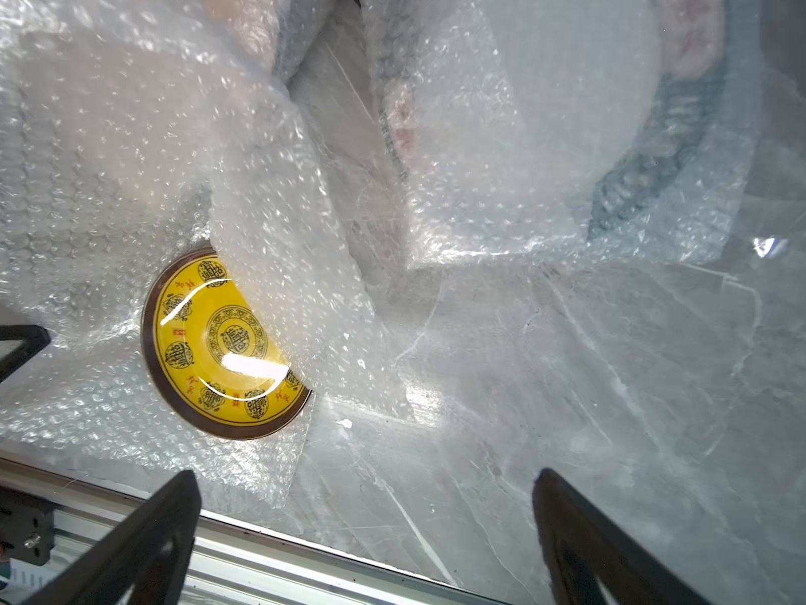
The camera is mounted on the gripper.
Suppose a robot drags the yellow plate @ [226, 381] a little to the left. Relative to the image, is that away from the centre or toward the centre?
away from the centre
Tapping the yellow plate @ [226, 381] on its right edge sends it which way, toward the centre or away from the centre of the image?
away from the centre
